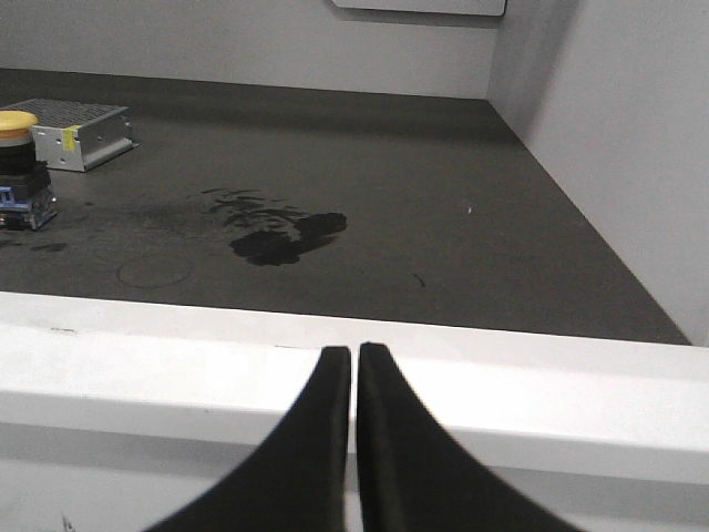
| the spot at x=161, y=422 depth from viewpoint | 9.0 in. |
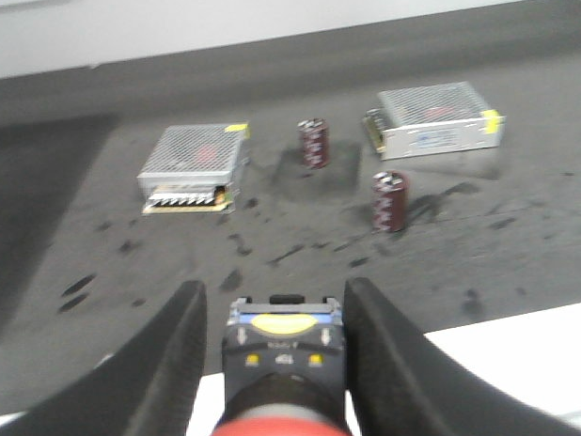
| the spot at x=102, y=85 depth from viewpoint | 31.8 in. |
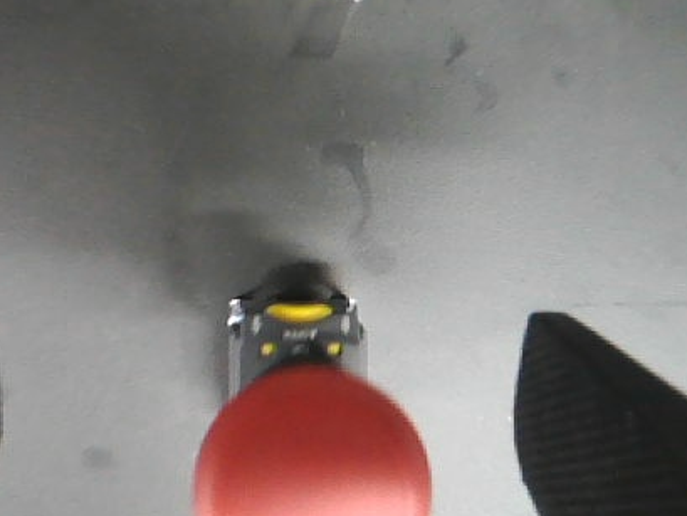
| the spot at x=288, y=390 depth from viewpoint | 5.2 in. |
